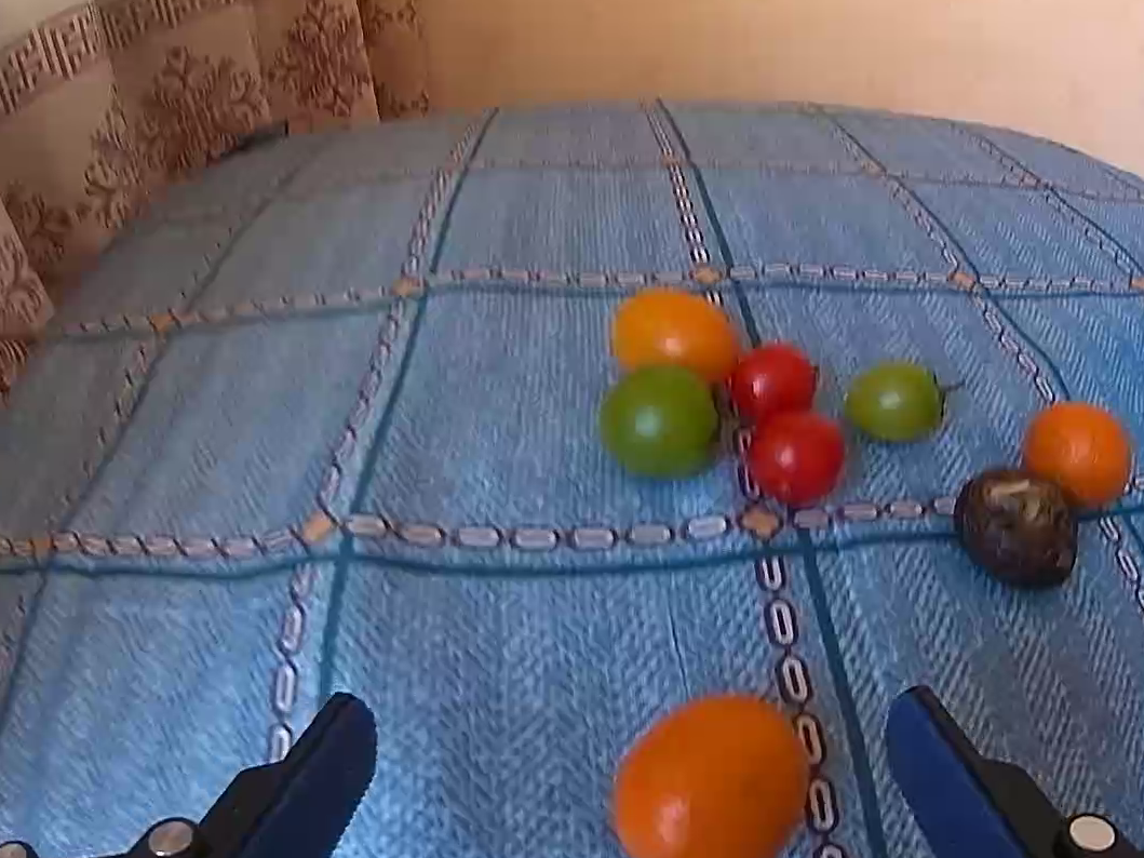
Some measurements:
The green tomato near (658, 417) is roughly three centimetres across.
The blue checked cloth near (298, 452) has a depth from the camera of twenty centimetres.
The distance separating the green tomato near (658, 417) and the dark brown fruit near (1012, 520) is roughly ten centimetres.
